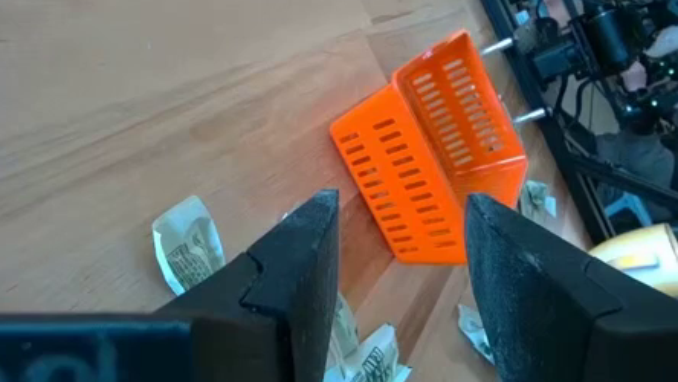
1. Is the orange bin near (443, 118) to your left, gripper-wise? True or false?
false
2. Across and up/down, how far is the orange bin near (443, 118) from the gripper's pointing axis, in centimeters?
right by 5.0 centimeters / down by 6.4 centimeters
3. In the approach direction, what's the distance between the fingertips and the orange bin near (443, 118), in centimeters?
approx. 26.8 centimeters
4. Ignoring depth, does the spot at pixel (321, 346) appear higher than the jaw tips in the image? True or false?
false
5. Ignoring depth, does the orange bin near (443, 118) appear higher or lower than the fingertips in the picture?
higher
